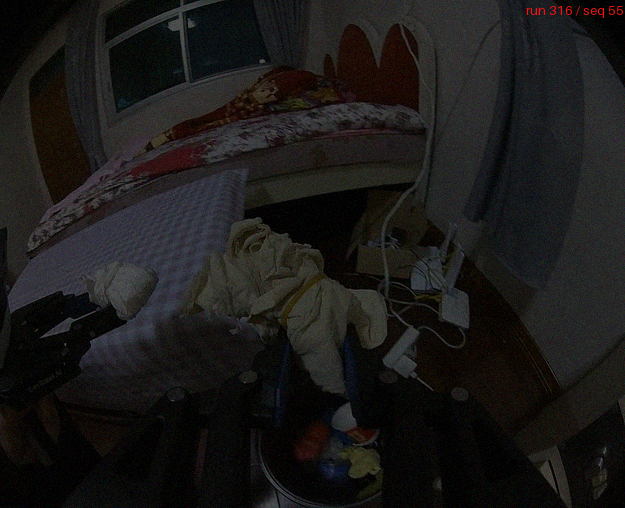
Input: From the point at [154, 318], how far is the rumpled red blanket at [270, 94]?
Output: Roughly 56.2 inches.
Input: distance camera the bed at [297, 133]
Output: Roughly 26.0 inches.
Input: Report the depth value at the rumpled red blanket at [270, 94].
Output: Roughly 44.7 inches.
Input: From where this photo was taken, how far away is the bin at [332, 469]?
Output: Roughly 13.3 inches.
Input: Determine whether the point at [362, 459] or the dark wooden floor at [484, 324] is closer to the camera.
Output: The point at [362, 459].
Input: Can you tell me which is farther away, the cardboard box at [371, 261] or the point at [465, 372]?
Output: The cardboard box at [371, 261].
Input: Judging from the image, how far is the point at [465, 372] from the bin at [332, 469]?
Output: Roughly 17.8 inches.
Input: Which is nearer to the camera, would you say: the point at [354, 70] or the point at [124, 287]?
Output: The point at [124, 287].
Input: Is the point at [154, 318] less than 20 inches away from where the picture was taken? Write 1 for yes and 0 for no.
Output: 1
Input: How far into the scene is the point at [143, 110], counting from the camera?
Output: Roughly 53.5 inches.
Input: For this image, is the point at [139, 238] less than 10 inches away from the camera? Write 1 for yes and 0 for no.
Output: 0
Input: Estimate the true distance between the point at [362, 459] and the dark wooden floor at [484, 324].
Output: Roughly 23.1 inches.
